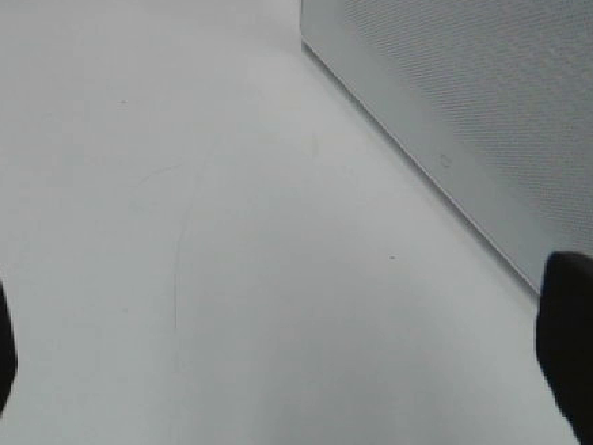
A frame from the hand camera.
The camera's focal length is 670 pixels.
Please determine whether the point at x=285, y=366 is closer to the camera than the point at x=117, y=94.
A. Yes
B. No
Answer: A
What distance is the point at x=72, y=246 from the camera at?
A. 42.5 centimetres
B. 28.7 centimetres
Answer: A
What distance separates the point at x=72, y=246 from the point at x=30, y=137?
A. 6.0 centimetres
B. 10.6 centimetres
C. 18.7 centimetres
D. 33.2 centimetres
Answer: B
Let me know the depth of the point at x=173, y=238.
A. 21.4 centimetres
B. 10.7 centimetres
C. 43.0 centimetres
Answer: C
